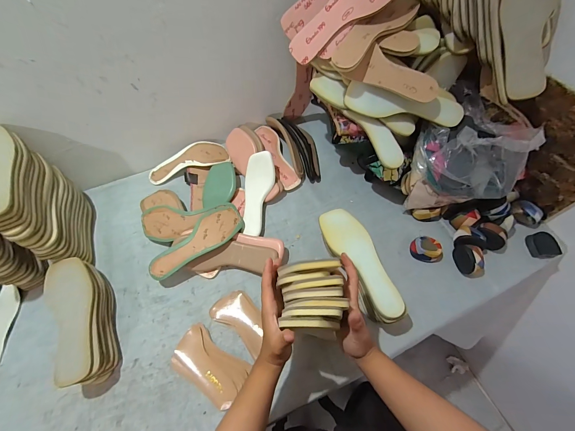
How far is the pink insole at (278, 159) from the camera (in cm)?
77.7
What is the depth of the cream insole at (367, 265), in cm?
55.1
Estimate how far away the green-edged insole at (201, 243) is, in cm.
61.7
